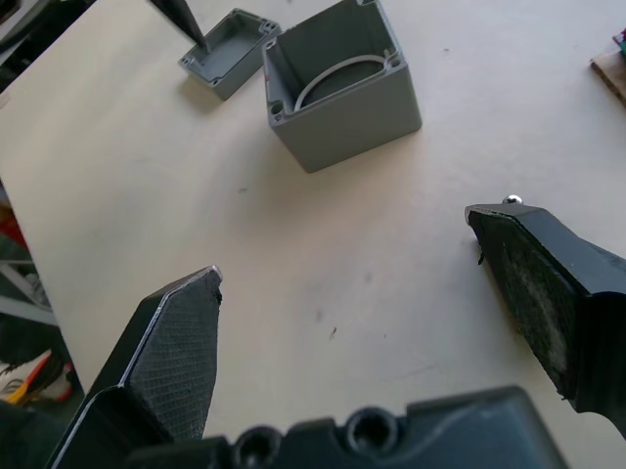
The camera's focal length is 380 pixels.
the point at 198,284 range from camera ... 0.097 m
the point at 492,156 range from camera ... 0.156 m
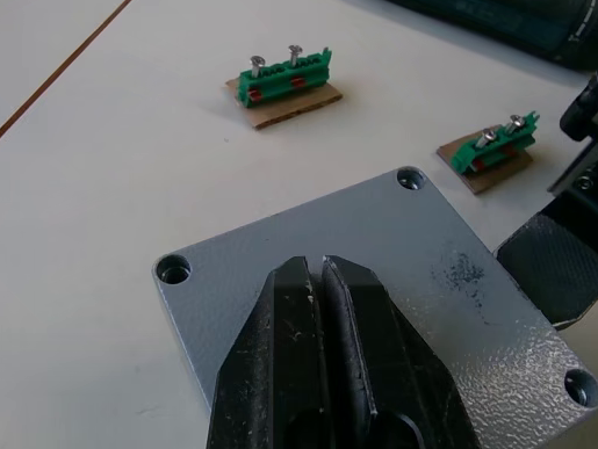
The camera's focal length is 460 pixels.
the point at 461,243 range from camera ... 0.127 m
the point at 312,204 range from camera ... 0.119 m
